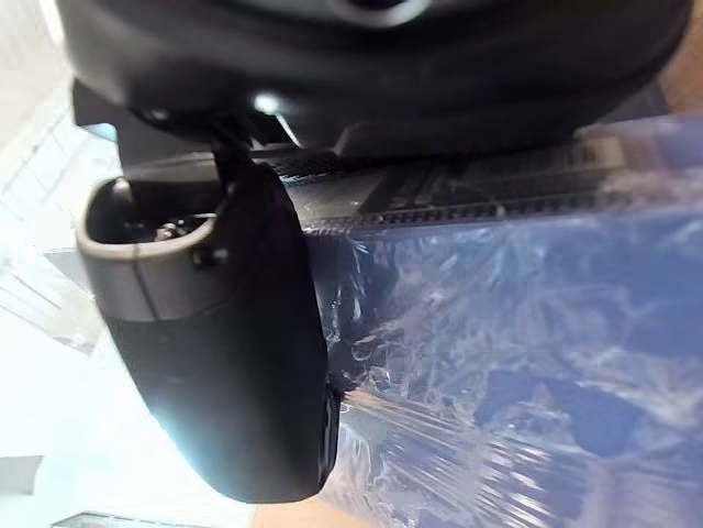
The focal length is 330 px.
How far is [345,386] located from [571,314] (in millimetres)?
69

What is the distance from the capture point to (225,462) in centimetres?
7.8

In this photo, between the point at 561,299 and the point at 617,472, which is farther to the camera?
the point at 617,472

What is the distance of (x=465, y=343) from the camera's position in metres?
0.08

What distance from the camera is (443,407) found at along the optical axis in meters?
0.10

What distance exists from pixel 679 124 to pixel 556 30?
0.05 metres

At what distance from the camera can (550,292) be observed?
0.214 feet

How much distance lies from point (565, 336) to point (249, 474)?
7.9cm

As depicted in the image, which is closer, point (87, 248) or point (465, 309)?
point (87, 248)

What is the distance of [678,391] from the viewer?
0.226ft

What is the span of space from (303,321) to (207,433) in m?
0.03

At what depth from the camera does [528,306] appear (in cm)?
6.8

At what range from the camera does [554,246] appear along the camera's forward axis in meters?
0.06

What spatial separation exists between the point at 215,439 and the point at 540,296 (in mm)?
76

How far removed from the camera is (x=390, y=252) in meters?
0.07

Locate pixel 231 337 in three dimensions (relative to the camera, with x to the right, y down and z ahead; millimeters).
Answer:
(-23, 12, 59)

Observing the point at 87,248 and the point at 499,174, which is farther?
the point at 499,174

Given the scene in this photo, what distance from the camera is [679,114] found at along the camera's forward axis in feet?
0.24

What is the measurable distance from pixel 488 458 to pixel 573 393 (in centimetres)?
4.1

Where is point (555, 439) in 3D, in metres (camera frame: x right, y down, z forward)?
(0.051, 0.045, 0.086)

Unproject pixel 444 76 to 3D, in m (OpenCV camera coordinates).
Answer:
(0.012, -0.026, 0.046)
